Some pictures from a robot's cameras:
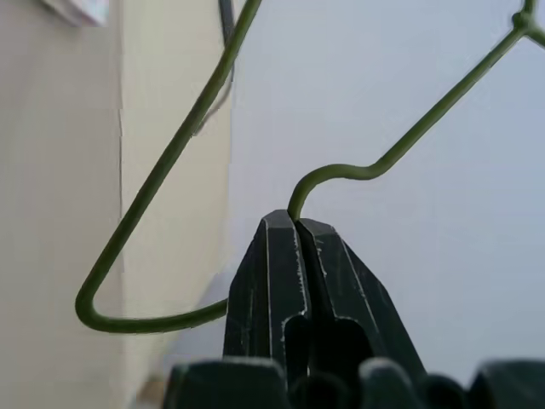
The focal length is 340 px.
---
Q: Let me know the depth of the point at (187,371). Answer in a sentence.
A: In camera coordinates, the point at (187,371) has a depth of 1.8 in.
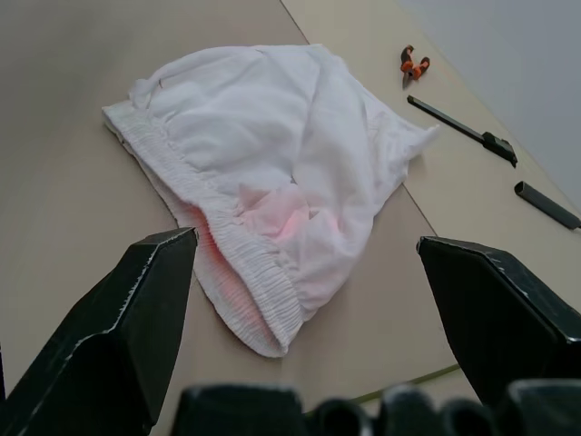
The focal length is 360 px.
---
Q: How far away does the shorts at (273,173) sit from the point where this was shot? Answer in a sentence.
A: Measured from the camera, the shorts at (273,173) are 11.1 in away.
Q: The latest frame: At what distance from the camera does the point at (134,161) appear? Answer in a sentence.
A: The picture puts the point at (134,161) at a depth of 10.5 in.
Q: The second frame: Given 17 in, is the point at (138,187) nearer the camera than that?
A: yes
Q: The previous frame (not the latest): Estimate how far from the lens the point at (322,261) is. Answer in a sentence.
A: The distance from the camera to the point at (322,261) is 2.7 in.
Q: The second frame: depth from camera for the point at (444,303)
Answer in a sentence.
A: The camera sees the point at (444,303) at a depth of 3.4 in.
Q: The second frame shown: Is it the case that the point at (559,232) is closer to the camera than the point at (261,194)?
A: no
